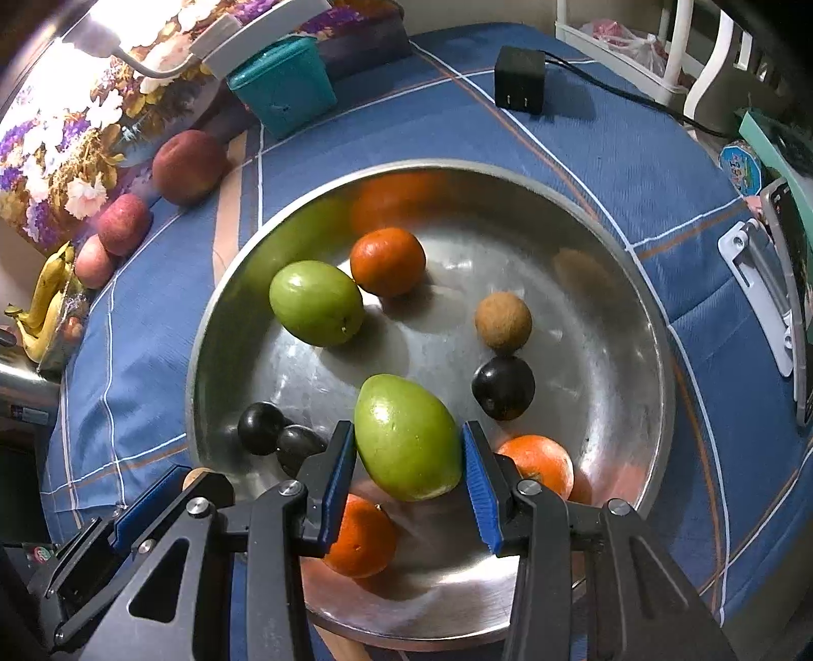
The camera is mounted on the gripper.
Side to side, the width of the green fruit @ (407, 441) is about 0.037 m.
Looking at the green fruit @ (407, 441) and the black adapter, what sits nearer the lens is the green fruit.
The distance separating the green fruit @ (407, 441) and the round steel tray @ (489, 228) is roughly 0.110 m.
